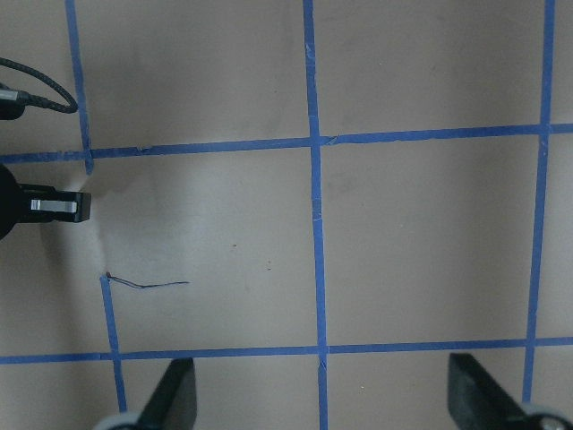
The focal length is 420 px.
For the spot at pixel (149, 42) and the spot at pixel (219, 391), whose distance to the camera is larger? spot at pixel (219, 391)
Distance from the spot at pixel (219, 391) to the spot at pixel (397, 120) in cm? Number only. 37.4
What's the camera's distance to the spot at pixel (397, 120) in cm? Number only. 43.4
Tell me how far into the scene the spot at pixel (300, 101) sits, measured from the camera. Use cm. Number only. 43.3
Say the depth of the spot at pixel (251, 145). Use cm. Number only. 44.4
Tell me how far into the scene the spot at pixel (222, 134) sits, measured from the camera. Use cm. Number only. 44.2
